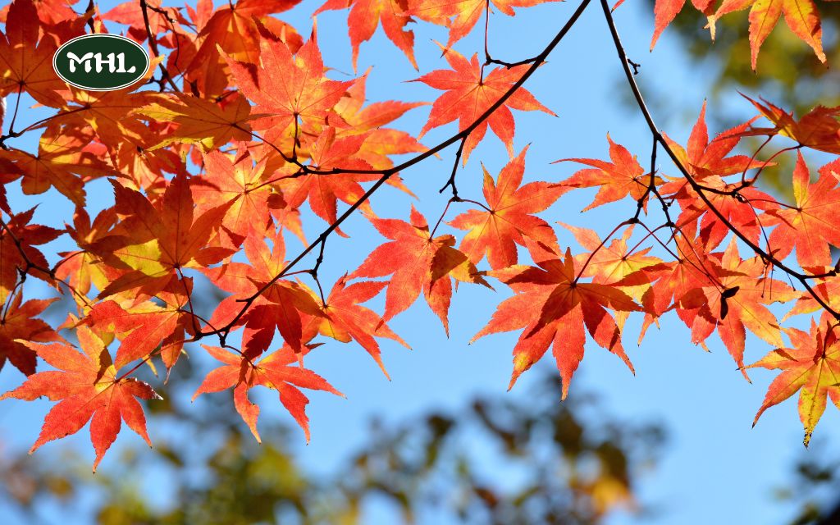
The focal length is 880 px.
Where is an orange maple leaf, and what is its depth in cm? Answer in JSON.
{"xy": [556, 314], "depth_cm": 39.4}
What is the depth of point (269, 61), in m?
0.403
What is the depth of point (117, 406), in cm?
42.8
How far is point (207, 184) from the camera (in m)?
0.435
